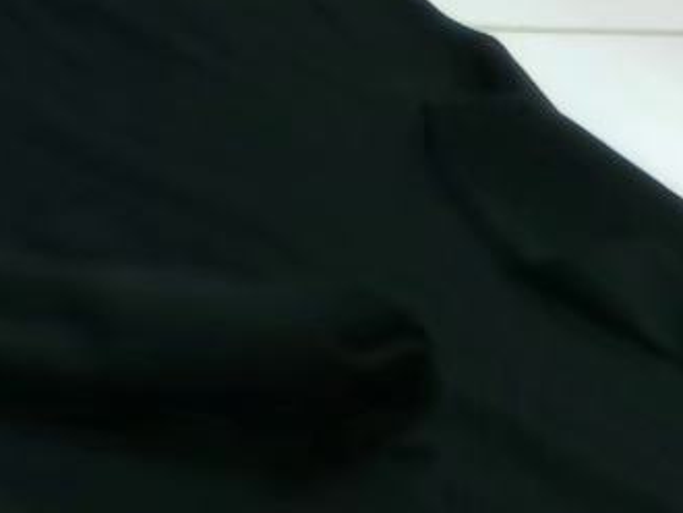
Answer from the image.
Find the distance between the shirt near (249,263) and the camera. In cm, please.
about 38.8 cm
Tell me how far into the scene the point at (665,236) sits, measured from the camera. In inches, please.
about 19.9 in
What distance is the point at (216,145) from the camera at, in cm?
about 44.8 cm
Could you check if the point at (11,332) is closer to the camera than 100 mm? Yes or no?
no
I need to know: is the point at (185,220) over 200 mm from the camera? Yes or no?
yes
